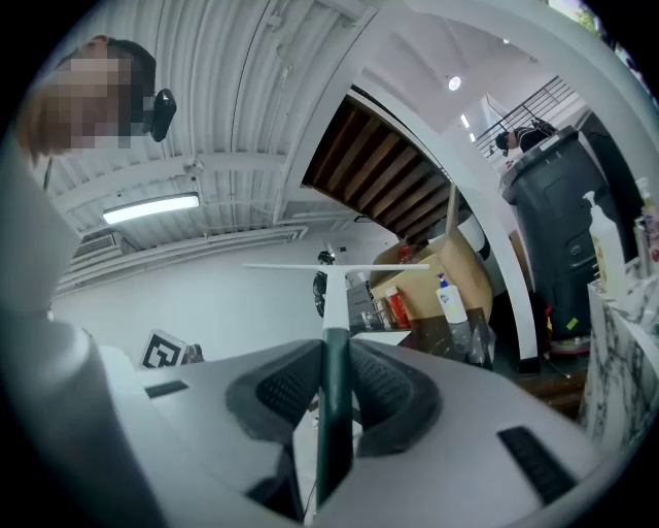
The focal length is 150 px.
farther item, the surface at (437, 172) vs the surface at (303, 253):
the surface at (303, 253)
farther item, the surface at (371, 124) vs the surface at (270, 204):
the surface at (270, 204)
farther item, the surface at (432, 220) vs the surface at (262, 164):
the surface at (432, 220)
